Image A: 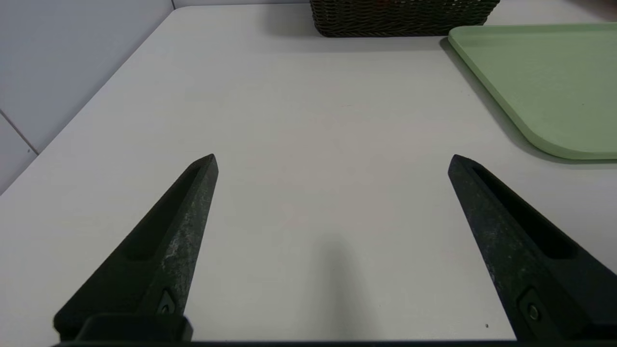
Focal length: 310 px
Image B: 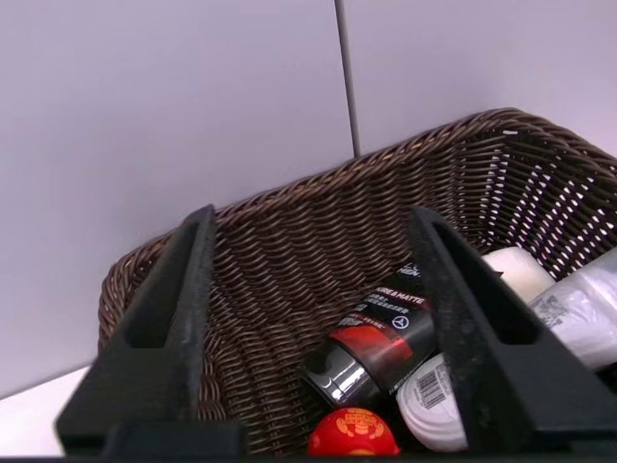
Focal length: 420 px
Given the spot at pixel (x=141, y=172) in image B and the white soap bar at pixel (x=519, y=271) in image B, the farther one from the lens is the white soap bar at pixel (x=519, y=271) in image B.
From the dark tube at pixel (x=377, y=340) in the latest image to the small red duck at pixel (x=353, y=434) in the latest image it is 53mm.
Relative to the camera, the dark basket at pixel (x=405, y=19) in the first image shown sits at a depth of 411mm.
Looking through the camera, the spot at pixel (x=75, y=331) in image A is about 60mm away.
